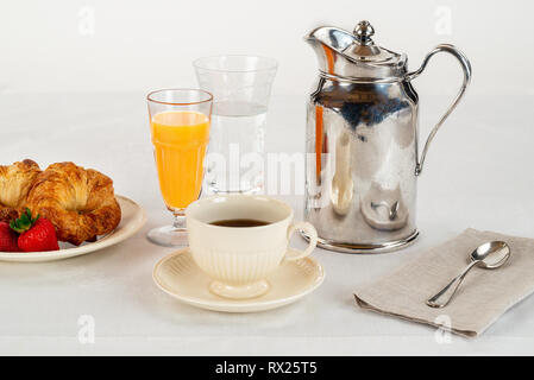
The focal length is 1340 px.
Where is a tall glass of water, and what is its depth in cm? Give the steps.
Pixel: (237, 120)
Edges: (234, 191), (238, 56)
Span in the image = sqrt((238 - 234)^2 + (191 - 56)^2) = 135 px
True span: about 14.3 cm
Distance from the camera = focal length * true span / span in the image = 1340 * 14.3 / 135 = 141.9 cm
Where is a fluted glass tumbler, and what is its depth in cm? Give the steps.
Pixel: (178, 153)
Edges: (173, 246), (182, 89)
Span in the image = sqrt((182 - 173)^2 + (246 - 89)^2) = 157 px
True span: about 15.5 cm
Distance from the camera = focal length * true span / span in the image = 1340 * 15.5 / 157 = 132.3 cm
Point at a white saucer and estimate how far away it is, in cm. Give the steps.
Pixel: (199, 283)
Edges: (154, 280), (320, 284)
Span in the image = sqrt((320 - 154)^2 + (284 - 280)^2) = 166 px
True span: about 14.9 cm
Distance from the camera = focal length * true span / span in the image = 1340 * 14.9 / 166 = 120.3 cm
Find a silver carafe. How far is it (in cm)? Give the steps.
Pixel: (364, 140)
Edges: (362, 252), (366, 21)
Span in the image = sqrt((366 - 362)^2 + (252 - 21)^2) = 231 px
True span: about 22.1 cm
Distance from the camera = focal length * true span / span in the image = 1340 * 22.1 / 231 = 128.2 cm
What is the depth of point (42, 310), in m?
1.18
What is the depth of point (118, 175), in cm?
154.4
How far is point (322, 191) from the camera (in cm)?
130.5
